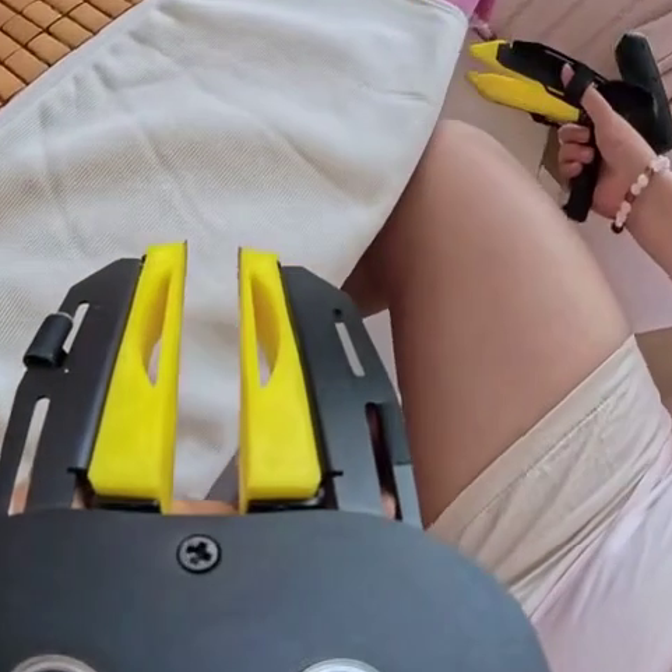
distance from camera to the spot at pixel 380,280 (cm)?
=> 31.8 cm
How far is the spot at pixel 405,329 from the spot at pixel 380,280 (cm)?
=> 5.1 cm
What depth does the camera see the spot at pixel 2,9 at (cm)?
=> 16.2 cm
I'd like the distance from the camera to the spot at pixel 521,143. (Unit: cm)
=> 120.6 cm
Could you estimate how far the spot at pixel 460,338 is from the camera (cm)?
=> 25.9 cm
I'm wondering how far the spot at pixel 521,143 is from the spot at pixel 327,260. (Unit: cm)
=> 131.4 cm
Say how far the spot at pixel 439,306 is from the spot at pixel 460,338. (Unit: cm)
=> 2.7 cm
